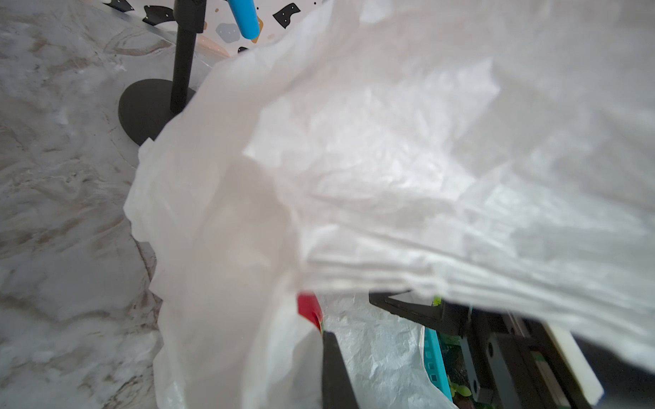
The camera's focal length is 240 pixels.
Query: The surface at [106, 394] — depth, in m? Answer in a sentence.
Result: In this image, the depth of the surface at [106, 394] is roughly 0.180 metres.
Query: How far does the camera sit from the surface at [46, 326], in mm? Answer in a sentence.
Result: The surface at [46, 326] has a depth from the camera of 179 millimetres.
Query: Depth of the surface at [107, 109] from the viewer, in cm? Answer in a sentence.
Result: The surface at [107, 109] appears at a camera distance of 27.5 centimetres.
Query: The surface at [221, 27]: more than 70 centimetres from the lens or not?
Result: No
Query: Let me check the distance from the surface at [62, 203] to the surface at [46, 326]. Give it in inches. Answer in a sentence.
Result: A string stretched from the surface at [62, 203] to the surface at [46, 326] would measure 3.9 inches.
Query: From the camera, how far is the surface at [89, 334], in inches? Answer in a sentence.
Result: Measured from the camera, the surface at [89, 334] is 7.5 inches away.
